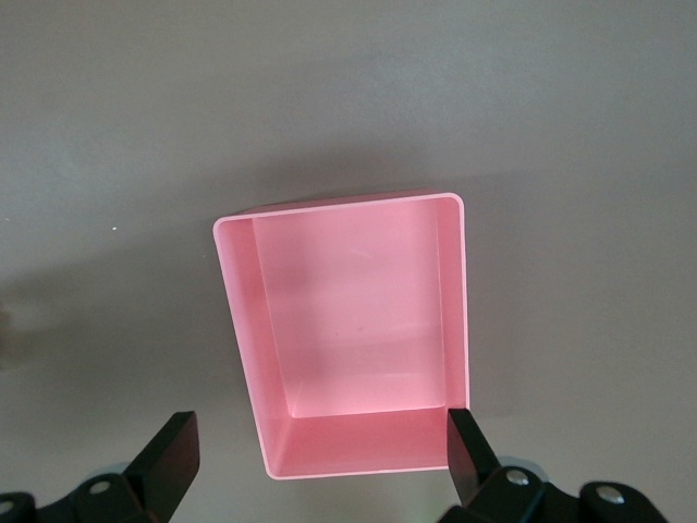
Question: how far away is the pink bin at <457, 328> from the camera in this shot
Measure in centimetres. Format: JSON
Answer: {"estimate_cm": 46.6}

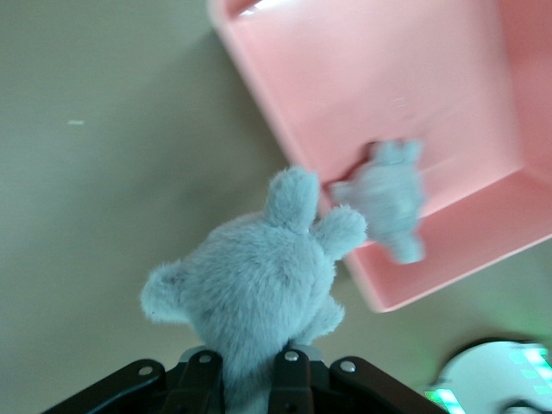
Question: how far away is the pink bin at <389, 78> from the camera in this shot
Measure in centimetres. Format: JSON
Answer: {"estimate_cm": 33.4}

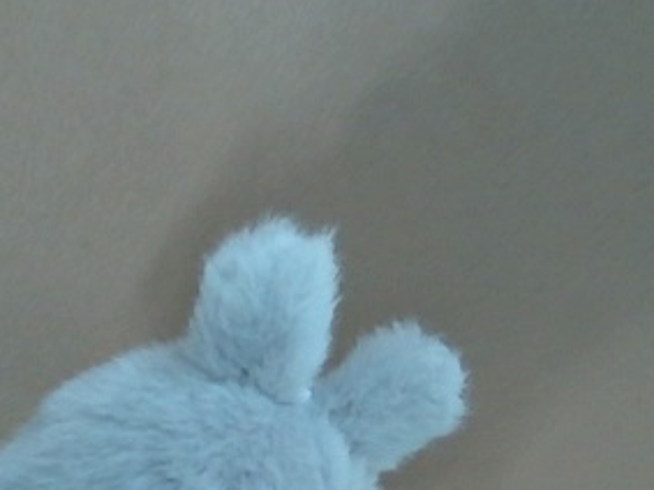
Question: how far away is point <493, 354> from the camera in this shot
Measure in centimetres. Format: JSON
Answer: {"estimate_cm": 22.4}

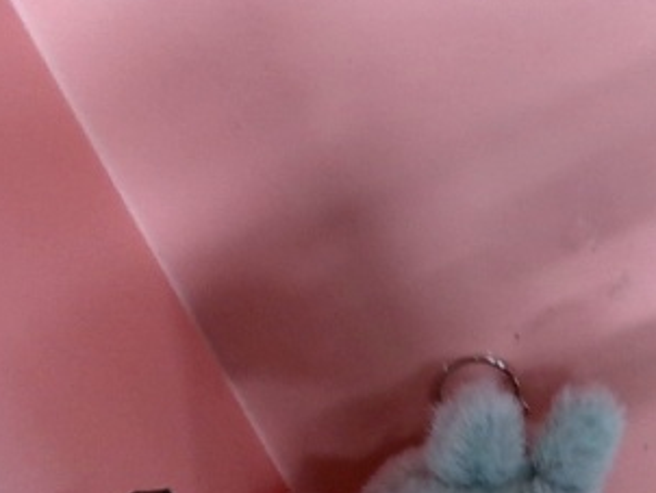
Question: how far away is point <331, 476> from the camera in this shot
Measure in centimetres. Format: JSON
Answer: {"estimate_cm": 26.7}

